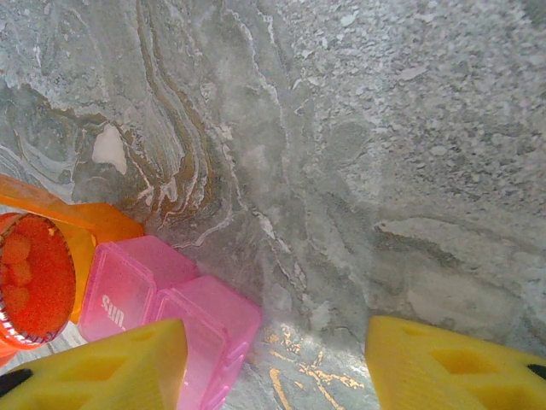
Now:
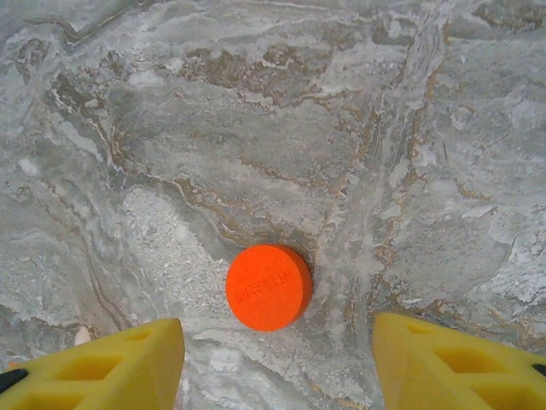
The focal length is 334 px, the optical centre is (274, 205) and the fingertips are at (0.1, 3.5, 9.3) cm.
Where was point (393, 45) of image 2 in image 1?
out of view
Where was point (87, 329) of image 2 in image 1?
[119, 133]
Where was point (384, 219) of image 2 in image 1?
out of view
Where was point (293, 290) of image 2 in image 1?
out of view
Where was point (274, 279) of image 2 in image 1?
out of view
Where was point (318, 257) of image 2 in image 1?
out of view
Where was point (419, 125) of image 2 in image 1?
out of view
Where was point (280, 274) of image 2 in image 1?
out of view
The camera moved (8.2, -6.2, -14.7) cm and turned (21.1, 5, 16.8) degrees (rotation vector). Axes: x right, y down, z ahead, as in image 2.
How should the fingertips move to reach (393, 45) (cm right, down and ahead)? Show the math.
In image 1: out of view, so can't triangulate
Depth ≈ 20.2 cm
Right of the camera = (x - centre x) * depth / focal length = (393 - 274) * 20.2 / 334 = 7.2 cm
Down from the camera = (y - centre y) * depth / focal length = (45 - 205) * 20.2 / 334 = -9.7 cm
From the fingertips = (right, down, depth) - fingertips = (7.2, -9.7, 20.2) - (0.1, 3.5, 9.3) = (7.1, -13.2, 10.9) cm
Between the fingers? no
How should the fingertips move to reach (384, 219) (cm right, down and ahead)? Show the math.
In image 1: out of view, so can't triangulate
Depth ≈ 19.2 cm
Right of the camera = (x - centre x) * depth / focal length = (384 - 274) * 19.2 / 334 = 6.3 cm
Down from the camera = (y - centre y) * depth / focal length = (219 - 205) * 19.2 / 334 = 0.8 cm
From the fingertips = (right, down, depth) - fingertips = (6.3, 0.8, 19.2) - (0.1, 3.5, 9.3) = (6.2, -2.7, 9.9) cm
Between the fingers? no
